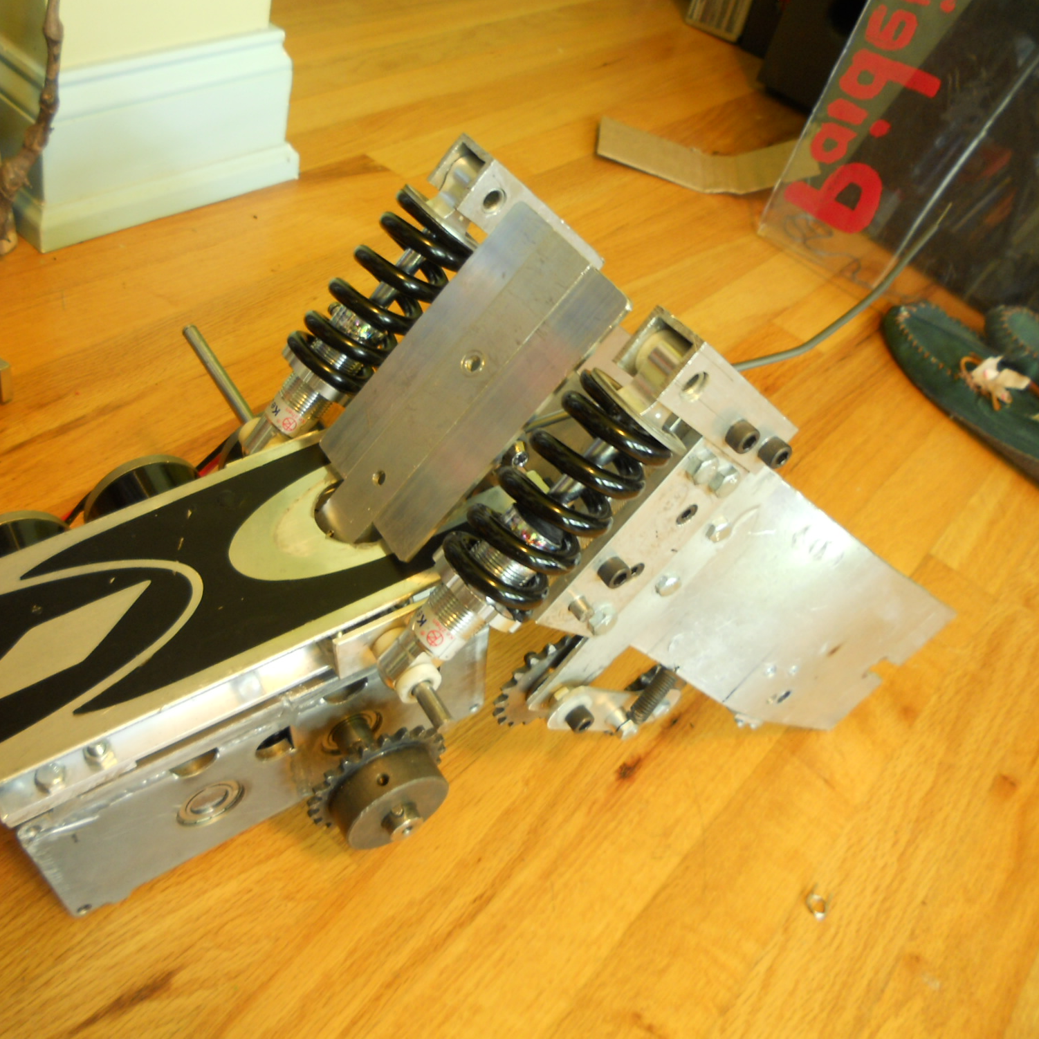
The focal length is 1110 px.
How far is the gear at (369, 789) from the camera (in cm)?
50.4
